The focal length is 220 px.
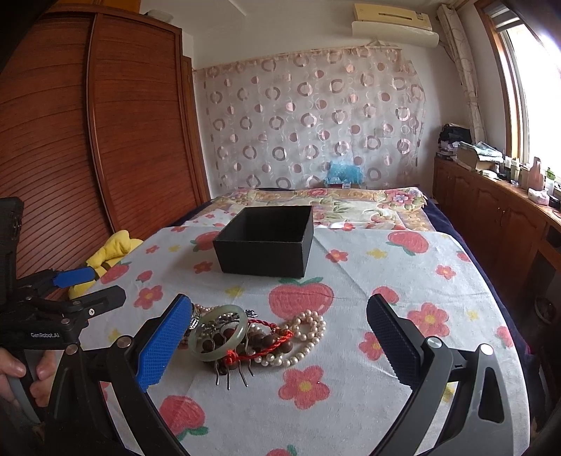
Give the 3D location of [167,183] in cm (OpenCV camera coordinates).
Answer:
(-66.4, -31.3, 113.0)

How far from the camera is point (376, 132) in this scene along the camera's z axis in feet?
5.700

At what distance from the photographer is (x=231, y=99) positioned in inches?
74.53

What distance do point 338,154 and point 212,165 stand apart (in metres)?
1.381

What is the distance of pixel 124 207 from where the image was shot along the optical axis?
32.74 inches

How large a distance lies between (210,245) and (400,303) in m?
0.341

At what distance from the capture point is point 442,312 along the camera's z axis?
0.621ft

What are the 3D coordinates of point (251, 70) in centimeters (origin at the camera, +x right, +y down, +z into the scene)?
(-28.5, -168.6, 170.9)

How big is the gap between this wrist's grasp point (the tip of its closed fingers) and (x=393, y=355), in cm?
7.6

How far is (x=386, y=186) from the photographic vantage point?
6.332 feet

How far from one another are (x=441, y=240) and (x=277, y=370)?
0.351 meters

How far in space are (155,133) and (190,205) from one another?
54.3 centimetres

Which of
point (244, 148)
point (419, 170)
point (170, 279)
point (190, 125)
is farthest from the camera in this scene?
point (244, 148)

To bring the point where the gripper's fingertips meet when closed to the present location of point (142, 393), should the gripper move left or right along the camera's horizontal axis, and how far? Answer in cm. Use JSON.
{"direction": "left", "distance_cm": 4.0}

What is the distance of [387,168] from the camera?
1.854m

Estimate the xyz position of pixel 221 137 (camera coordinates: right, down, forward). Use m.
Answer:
(-0.628, -1.073, 2.116)

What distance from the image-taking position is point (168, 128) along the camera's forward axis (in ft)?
3.494

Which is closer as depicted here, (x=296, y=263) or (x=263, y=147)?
(x=296, y=263)

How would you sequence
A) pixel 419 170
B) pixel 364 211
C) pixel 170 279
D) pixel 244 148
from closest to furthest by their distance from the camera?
pixel 170 279 → pixel 364 211 → pixel 419 170 → pixel 244 148

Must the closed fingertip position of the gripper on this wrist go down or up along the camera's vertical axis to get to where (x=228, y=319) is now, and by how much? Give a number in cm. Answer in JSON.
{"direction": "down", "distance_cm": 5.2}

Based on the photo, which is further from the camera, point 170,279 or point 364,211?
point 364,211

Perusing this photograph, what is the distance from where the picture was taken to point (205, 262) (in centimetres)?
35.3

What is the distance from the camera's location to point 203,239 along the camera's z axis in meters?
0.432

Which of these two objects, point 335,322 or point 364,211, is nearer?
point 335,322

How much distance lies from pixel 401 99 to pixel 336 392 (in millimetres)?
2251

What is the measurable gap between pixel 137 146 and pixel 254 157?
1.420 metres

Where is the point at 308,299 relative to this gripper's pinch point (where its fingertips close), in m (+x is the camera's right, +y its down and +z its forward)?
(0.034, 0.040, 0.125)
